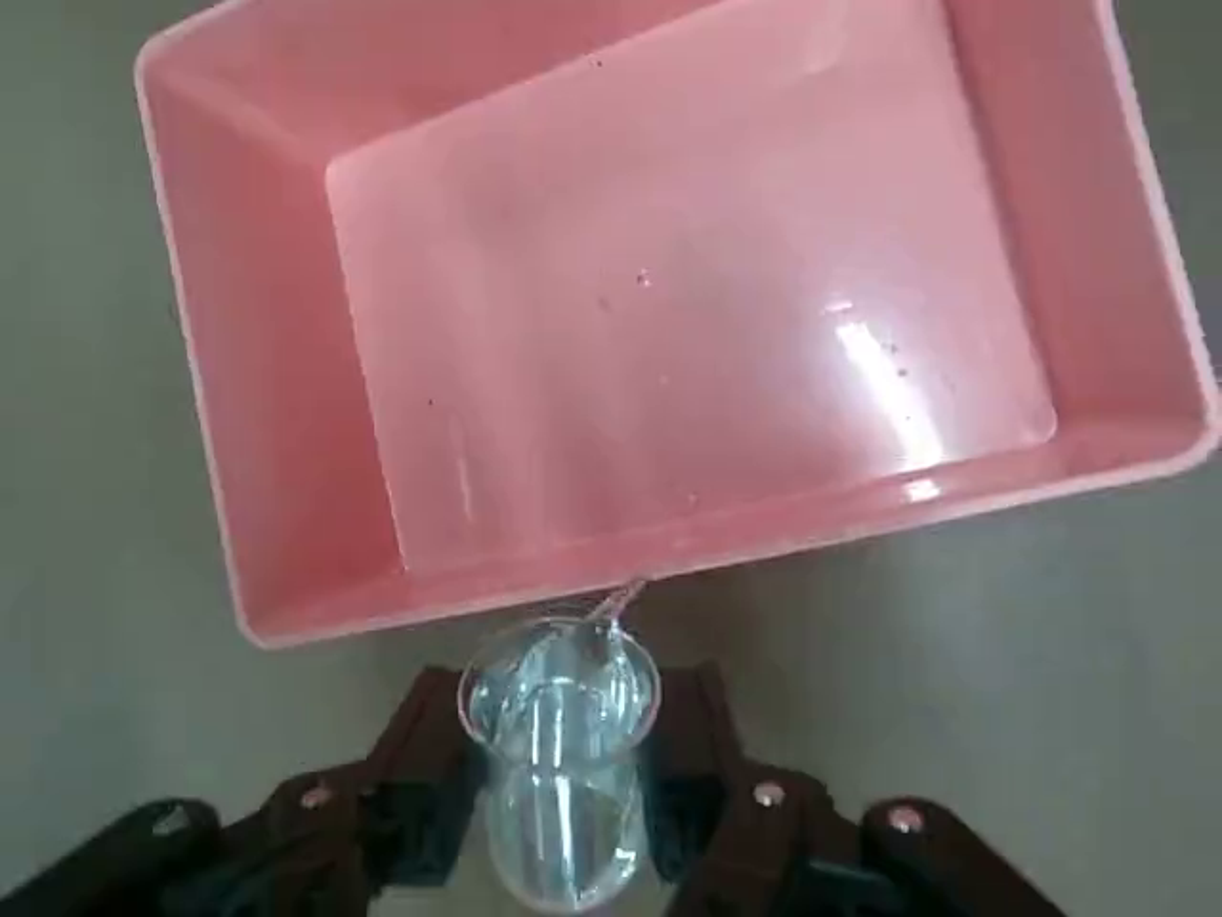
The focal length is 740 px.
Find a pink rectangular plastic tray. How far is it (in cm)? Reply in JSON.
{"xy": [575, 295], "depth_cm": 34.2}
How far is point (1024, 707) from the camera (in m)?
0.296
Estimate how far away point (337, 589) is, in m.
0.318
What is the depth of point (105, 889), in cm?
8.2
